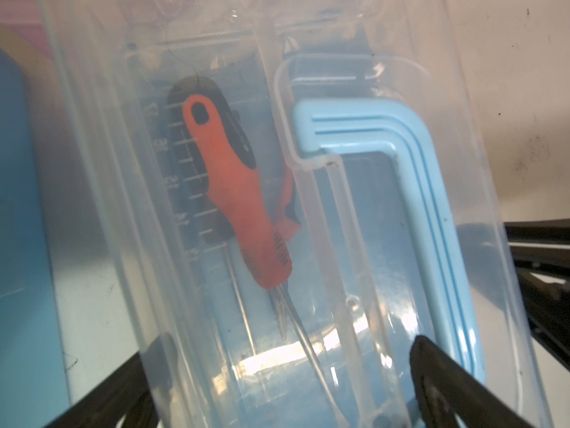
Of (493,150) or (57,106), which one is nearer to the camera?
(57,106)

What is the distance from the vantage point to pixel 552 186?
264mm

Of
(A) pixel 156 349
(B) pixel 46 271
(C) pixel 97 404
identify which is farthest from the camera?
(B) pixel 46 271

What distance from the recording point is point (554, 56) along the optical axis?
0.270 m

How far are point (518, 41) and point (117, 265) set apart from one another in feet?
1.478

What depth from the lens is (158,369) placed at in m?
0.087

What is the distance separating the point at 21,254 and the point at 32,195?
3.8cm

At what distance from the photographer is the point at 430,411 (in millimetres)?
81

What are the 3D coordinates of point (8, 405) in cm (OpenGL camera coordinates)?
(-18.4, -11.9, -16.5)

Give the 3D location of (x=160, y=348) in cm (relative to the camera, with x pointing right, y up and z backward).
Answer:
(-4.5, -4.6, -8.9)

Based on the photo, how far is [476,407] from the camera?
6.1cm

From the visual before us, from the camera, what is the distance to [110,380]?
72mm

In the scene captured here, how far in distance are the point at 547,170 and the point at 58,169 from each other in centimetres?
46.9

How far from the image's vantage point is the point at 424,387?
8.4 centimetres

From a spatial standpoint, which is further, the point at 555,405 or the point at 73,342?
the point at 555,405

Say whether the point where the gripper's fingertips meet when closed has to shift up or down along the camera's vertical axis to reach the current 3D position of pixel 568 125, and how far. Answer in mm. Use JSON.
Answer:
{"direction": "up", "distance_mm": 148}

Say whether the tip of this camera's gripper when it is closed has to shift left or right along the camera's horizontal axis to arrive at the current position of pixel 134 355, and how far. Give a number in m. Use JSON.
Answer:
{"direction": "left", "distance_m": 0.053}

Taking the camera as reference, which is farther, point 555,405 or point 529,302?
point 555,405

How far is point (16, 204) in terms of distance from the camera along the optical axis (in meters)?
0.152

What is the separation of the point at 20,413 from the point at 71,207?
0.132 metres

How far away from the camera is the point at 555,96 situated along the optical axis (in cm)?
26.9

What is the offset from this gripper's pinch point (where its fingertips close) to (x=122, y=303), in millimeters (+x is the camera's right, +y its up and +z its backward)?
(-121, -12, -83)

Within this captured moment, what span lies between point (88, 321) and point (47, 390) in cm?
4.7

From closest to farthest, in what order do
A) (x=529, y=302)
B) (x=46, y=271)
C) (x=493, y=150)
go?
(x=529, y=302)
(x=46, y=271)
(x=493, y=150)

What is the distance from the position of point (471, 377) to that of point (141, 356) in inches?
4.09

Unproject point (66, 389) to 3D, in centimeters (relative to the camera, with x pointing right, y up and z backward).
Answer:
(-15.2, -11.4, -17.1)

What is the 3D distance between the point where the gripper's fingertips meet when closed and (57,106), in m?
0.217
